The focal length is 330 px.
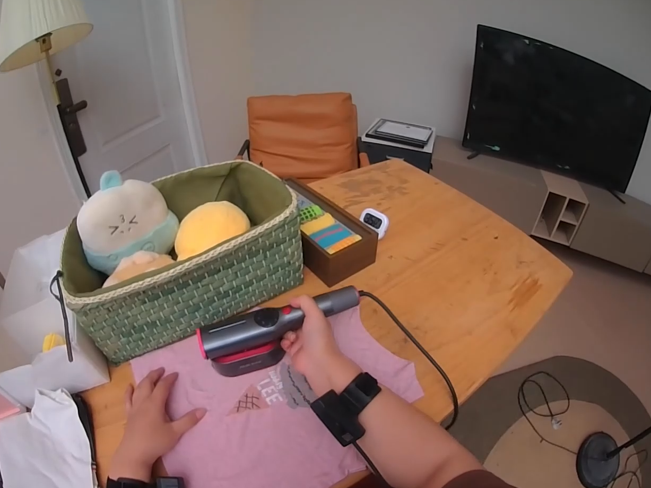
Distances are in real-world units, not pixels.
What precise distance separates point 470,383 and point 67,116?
171.6 centimetres

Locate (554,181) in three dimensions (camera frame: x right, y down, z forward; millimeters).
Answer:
(1282, -348, 1471)

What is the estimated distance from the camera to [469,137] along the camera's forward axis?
1.628 meters

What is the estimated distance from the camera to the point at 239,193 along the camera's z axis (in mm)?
709

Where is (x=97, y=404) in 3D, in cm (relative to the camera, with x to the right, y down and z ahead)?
(-36.3, 26.2, 38.3)

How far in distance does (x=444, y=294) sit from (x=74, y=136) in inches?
63.34

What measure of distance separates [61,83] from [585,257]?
2796mm

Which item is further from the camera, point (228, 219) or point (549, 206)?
point (549, 206)

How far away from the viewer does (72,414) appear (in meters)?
0.327

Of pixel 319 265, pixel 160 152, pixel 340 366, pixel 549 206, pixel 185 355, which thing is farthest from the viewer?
pixel 160 152

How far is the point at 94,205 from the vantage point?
47.0 cm

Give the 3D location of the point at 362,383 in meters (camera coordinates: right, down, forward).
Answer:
(0.047, 0.170, 0.374)

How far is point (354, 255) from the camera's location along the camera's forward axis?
0.596m

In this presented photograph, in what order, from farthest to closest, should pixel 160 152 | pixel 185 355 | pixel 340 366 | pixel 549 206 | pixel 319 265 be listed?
pixel 160 152 > pixel 549 206 > pixel 319 265 > pixel 185 355 > pixel 340 366

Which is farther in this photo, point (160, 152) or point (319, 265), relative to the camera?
point (160, 152)

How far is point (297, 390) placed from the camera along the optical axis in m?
0.441

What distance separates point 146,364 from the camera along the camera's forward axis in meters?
0.448

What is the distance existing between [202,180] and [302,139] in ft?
3.336

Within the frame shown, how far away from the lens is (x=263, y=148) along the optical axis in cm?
159.5

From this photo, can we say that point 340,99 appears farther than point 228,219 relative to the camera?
Yes

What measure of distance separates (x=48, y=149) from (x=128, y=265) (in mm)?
1128

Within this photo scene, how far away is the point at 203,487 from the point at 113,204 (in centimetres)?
47.4

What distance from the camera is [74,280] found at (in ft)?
1.314
